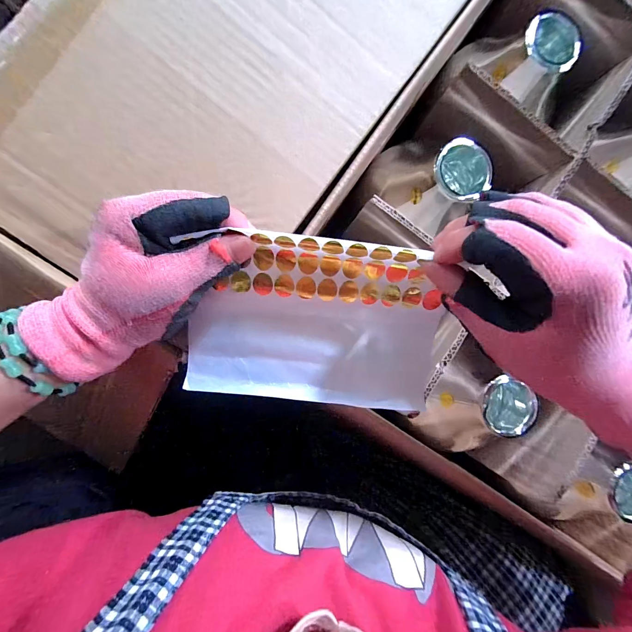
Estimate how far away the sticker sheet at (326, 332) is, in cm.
19.9
